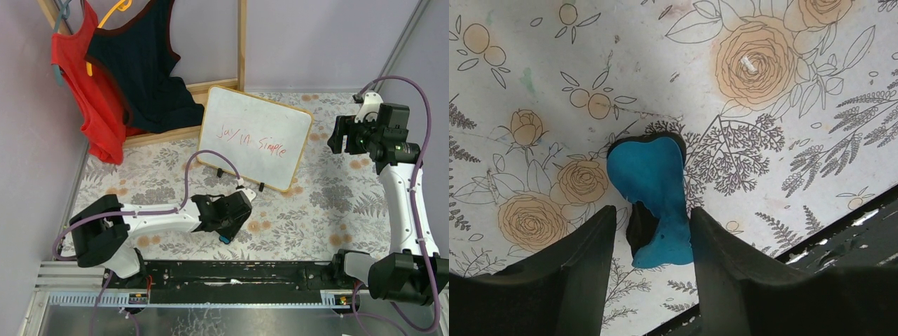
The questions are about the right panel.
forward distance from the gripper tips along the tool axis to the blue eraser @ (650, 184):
0.3 in
